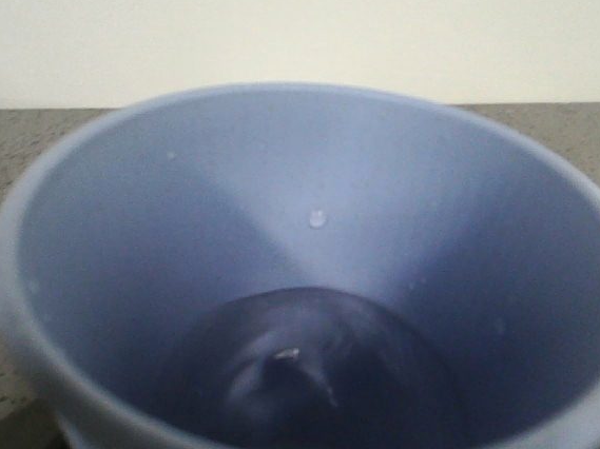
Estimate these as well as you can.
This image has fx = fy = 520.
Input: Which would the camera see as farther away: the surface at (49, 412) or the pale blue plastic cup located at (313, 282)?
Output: The pale blue plastic cup located at (313, 282).
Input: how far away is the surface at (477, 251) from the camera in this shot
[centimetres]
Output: 9.0 cm.
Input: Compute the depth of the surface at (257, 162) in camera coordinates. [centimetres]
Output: 10.7 cm.
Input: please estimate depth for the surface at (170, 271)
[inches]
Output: 4.0 in.
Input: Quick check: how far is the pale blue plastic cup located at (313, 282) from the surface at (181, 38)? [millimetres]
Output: 237 mm.
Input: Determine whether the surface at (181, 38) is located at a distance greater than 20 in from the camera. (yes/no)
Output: No.
